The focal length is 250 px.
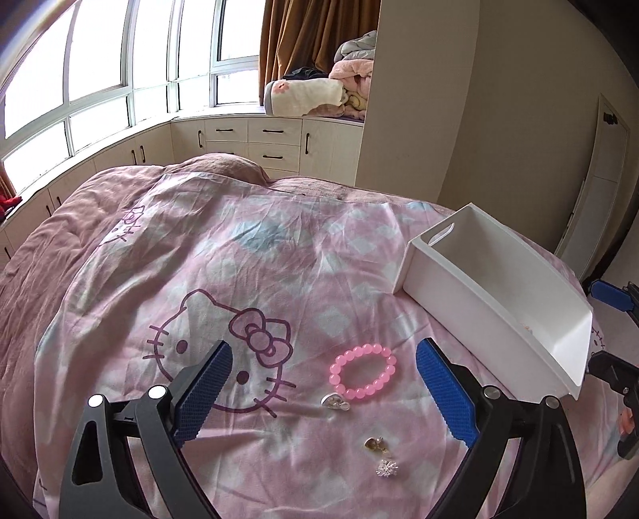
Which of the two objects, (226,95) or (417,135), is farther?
(226,95)

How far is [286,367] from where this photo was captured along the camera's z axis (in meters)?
0.245

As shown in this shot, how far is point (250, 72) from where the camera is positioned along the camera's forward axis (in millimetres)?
1473

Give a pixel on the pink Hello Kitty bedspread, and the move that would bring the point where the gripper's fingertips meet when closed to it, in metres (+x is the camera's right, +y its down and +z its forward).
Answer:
(224, 319), offset (-0.112, 0.016, 0.132)

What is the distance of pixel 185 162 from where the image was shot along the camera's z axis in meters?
0.491

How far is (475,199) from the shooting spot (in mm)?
992

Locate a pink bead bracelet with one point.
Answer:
(362, 372)

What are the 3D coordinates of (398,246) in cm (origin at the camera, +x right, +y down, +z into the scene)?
(13.0, -5.0, 40.3)

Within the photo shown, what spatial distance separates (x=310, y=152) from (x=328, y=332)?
127.6cm

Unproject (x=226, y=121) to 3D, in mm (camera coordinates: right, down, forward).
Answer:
(-608, -979, 1253)

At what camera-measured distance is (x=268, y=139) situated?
4.247 feet

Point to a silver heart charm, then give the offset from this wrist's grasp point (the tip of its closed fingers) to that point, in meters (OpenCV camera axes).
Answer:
(334,401), offset (0.013, 0.094, 0.096)

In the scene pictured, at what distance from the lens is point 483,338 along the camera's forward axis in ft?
0.808

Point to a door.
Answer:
[599, 192]

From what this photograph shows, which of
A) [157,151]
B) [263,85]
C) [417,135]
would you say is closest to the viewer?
[417,135]

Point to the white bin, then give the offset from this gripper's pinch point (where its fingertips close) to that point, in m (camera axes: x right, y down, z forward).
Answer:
(491, 308), offset (0.177, -0.001, 0.079)

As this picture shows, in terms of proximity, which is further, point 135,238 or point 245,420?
point 135,238

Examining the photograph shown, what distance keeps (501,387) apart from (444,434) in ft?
0.376

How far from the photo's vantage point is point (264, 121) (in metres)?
1.215

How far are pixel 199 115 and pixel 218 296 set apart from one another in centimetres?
169.1

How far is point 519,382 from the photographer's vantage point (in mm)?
210

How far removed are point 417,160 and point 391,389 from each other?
931 millimetres
